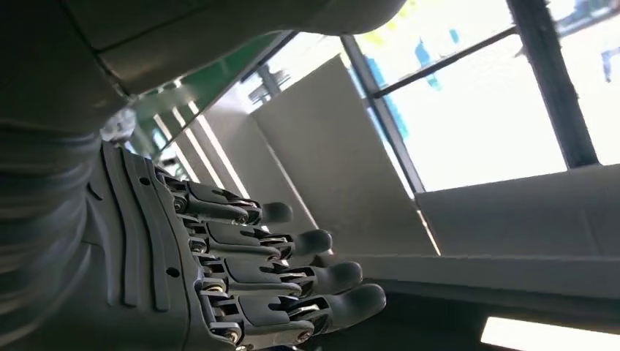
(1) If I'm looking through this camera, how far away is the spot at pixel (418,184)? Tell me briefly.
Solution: From where the picture was taken, the spot at pixel (418,184) is about 3.09 m away.
